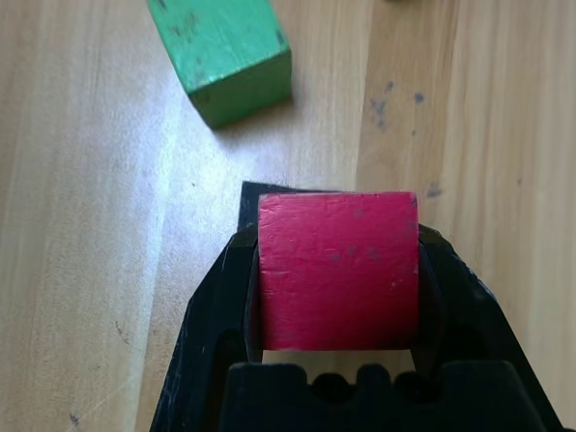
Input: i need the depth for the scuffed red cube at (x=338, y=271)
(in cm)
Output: 9.3 cm
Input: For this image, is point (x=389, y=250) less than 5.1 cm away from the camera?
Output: no
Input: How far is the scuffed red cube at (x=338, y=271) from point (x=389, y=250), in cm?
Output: 1.4 cm
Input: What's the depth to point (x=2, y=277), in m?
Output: 0.157 m
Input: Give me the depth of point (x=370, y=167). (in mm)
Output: 164 mm
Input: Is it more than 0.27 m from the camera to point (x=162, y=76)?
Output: no
